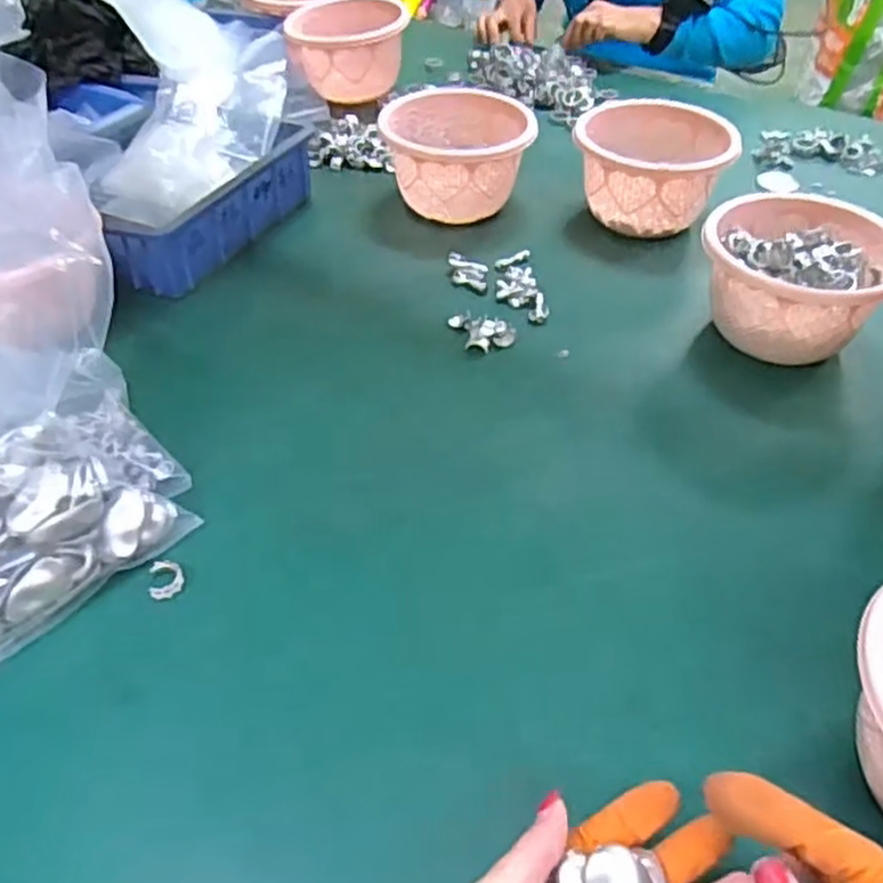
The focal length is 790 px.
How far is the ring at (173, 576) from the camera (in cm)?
47.6
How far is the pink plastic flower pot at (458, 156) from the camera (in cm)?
79.0
